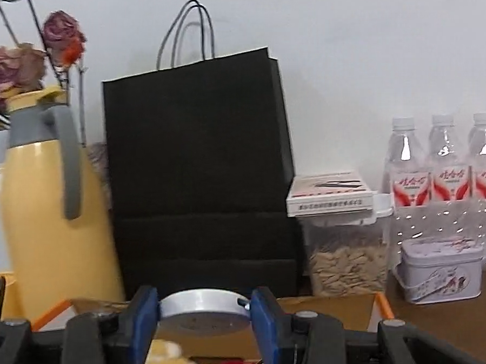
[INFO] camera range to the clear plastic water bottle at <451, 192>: 47.5 cm.
